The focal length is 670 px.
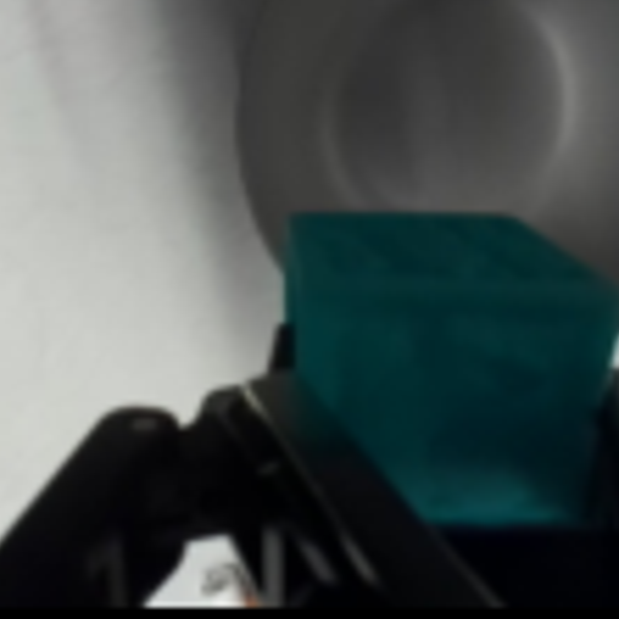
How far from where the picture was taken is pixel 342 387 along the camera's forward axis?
11.4 cm

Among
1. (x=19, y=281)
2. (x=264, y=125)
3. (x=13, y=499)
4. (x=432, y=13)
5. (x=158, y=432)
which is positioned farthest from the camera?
(x=13, y=499)

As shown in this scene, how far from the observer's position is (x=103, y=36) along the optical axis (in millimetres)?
265

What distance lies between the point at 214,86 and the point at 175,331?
111mm

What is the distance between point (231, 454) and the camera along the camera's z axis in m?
0.111

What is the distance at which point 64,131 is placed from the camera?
0.276m

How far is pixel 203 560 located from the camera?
0.348 metres

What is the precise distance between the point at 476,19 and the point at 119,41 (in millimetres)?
145

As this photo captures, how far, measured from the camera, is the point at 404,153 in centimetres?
28.2

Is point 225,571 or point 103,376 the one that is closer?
point 103,376

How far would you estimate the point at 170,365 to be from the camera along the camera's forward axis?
1.025 ft

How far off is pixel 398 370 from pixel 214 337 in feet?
0.670

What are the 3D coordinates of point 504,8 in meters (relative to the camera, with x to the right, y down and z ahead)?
(0.078, -0.121, 0.267)

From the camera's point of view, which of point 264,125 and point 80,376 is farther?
point 80,376

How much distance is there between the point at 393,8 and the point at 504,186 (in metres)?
0.087

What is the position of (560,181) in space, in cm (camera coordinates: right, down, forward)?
(10.4, -5.4, 28.5)

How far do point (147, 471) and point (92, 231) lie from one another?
209 mm

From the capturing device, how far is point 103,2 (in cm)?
26.1

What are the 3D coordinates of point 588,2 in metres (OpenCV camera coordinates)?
(0.107, -0.119, 0.260)

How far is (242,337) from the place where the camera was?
31.0cm

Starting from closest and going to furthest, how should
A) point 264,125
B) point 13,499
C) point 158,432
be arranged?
point 158,432 → point 264,125 → point 13,499

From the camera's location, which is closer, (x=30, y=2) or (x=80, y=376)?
(x=30, y=2)

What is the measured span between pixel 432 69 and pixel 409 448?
0.658 ft
